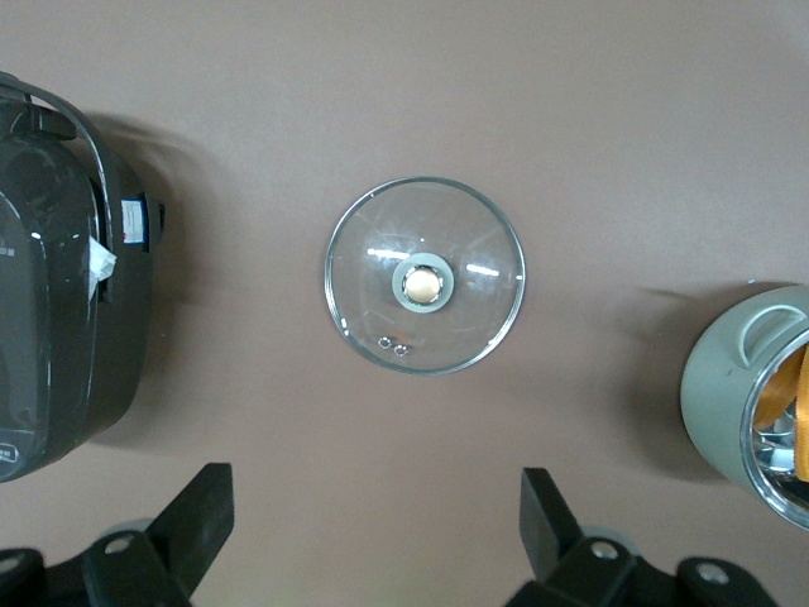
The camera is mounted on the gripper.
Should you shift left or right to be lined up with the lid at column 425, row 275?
Right
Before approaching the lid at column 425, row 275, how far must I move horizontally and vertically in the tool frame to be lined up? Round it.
0.03m to the right, 0.07m up
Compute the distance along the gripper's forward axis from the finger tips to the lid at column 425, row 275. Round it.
0.38m
